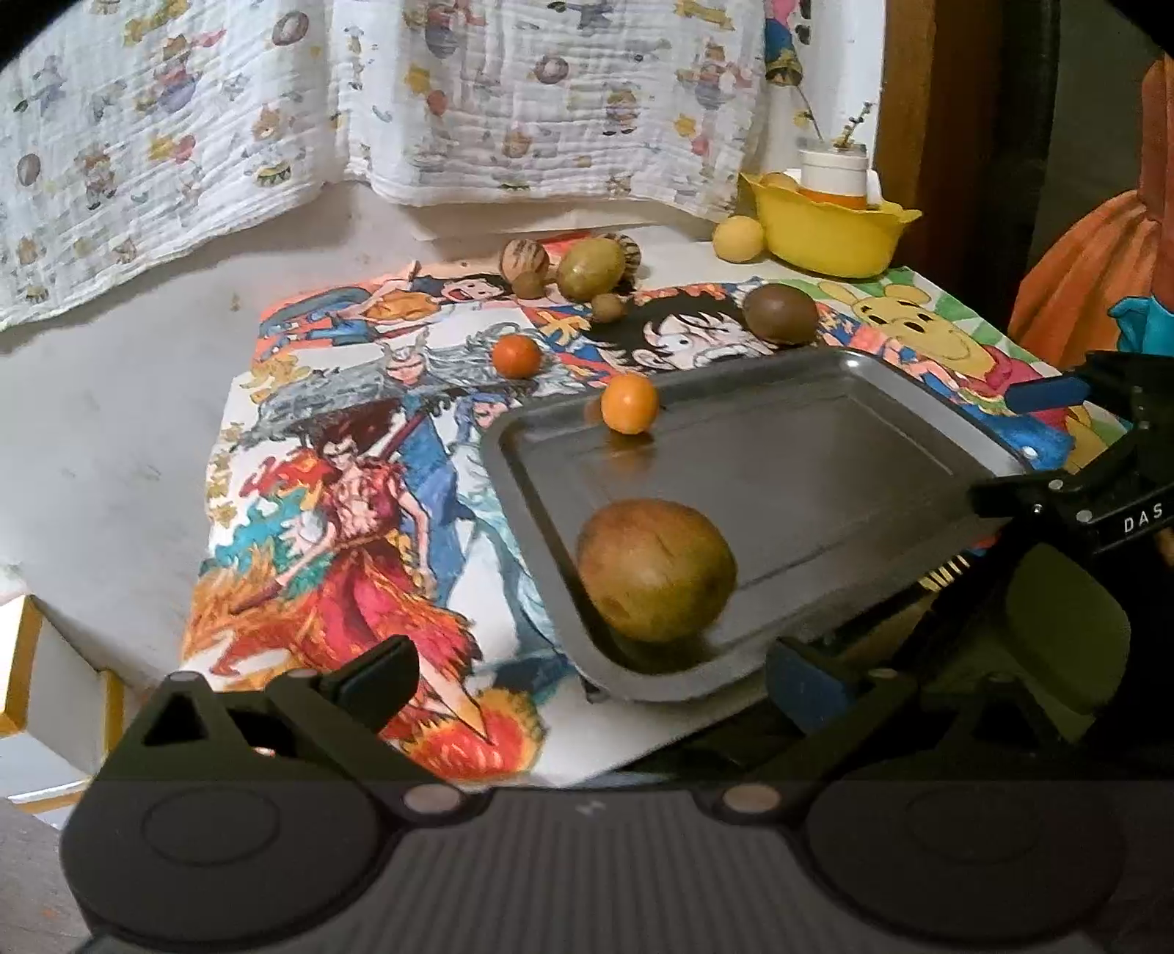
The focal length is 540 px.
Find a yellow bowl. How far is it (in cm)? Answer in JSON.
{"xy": [813, 236], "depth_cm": 51.4}
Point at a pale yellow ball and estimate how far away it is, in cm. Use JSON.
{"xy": [739, 240], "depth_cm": 55.7}
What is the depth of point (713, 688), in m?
0.18
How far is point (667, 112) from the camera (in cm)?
48.0
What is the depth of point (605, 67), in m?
0.43
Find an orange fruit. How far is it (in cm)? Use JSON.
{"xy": [629, 402], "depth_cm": 30.4}
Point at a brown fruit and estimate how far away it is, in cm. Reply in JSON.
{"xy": [658, 571], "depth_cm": 18.0}
